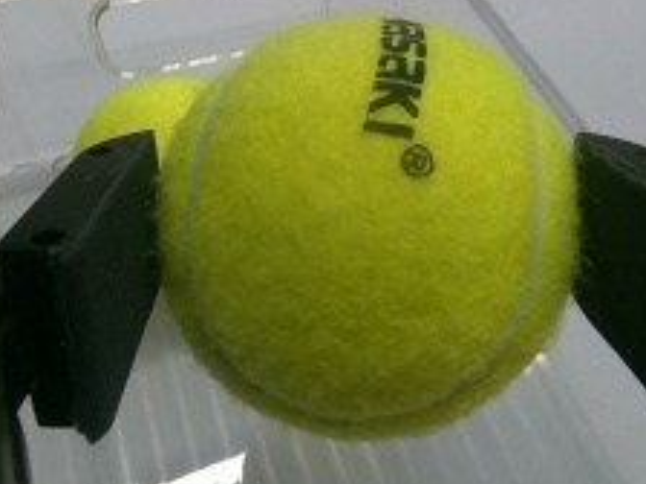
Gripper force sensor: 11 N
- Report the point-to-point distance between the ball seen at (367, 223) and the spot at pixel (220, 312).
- 2.7cm
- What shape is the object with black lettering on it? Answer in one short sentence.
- It is round, like a sphere.
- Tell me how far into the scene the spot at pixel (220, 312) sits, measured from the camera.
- 9.4cm
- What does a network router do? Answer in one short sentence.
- It passes data between different computer networks.
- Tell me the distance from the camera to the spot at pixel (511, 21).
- 31.5cm
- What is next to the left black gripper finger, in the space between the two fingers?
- a yellow tennis ball
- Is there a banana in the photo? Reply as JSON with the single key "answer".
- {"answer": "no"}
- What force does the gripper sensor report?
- 11 N
